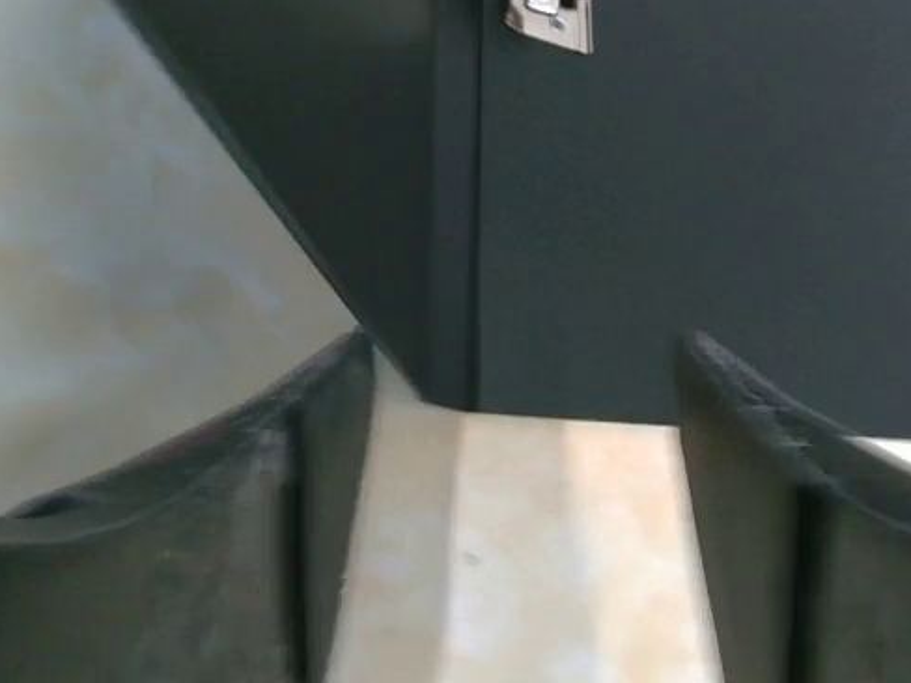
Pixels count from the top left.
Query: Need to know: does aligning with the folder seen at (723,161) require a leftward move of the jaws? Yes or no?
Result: no
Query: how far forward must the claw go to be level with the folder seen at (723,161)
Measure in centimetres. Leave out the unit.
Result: 10.3
